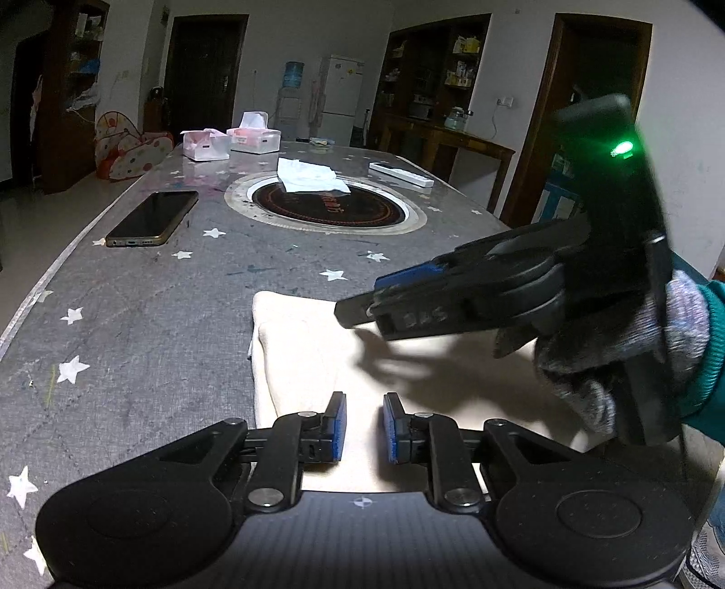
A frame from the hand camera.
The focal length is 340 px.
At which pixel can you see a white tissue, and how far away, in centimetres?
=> column 308, row 173, 57.8 centimetres
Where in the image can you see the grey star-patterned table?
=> column 159, row 317
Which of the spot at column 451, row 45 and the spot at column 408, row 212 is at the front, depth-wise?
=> The spot at column 408, row 212
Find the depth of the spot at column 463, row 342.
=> Roughly 23.1 centimetres
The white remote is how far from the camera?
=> Roughly 69.9 centimetres
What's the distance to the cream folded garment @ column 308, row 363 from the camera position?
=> Roughly 18.5 centimetres
